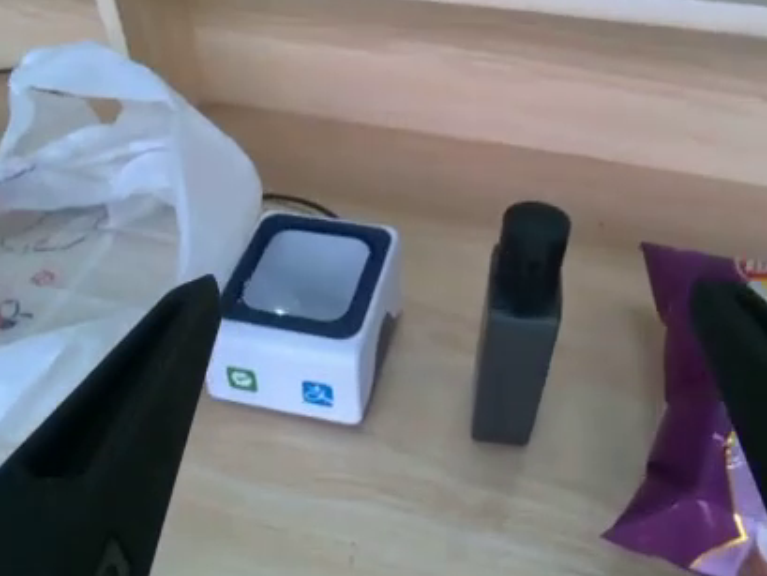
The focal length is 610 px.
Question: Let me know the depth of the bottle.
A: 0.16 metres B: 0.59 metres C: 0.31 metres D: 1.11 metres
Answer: C

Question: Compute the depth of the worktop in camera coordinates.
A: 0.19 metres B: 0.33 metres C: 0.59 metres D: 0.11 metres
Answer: B

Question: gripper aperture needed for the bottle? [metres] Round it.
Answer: 0.03 metres.

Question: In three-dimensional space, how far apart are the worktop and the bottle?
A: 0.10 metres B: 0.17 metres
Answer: A

